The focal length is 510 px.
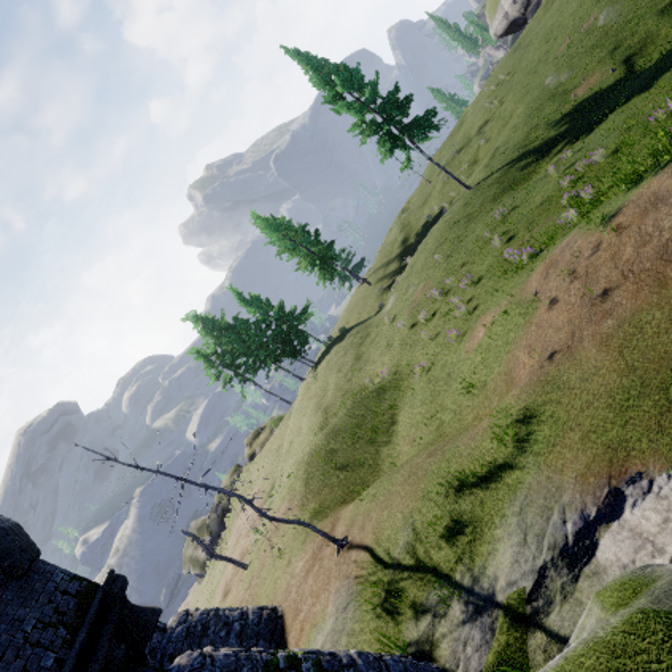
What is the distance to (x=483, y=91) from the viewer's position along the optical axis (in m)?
48.9

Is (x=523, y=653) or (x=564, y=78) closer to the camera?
(x=523, y=653)

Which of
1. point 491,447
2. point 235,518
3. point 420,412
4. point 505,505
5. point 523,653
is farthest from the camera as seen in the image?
point 235,518

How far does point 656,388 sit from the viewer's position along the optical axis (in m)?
9.94

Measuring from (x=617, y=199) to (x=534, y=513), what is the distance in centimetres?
970

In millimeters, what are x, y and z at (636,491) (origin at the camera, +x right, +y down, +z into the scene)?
(5350, 2740, 9180)

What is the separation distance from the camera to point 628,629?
6.65 meters

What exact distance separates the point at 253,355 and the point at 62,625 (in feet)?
145

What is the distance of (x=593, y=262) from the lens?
13547 mm

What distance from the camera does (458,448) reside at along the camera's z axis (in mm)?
14448

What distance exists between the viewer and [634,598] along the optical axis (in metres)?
7.09

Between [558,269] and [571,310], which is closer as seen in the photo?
[571,310]

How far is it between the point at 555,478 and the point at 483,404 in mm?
5287

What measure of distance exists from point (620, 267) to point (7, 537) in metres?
13.7

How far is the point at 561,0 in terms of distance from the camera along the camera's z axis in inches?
1605

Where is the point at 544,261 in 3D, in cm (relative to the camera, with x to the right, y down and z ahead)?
(699, -254, 1687)

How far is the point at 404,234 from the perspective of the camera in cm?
4943

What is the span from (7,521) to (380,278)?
139ft

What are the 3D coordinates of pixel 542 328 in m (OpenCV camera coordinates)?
(5.88, -0.26, 14.40)

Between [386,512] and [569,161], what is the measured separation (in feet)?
62.3

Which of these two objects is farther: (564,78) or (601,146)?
(564,78)

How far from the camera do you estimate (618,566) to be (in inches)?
343

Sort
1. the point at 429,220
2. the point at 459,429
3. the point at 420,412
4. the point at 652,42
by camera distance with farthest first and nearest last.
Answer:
1. the point at 429,220
2. the point at 652,42
3. the point at 420,412
4. the point at 459,429
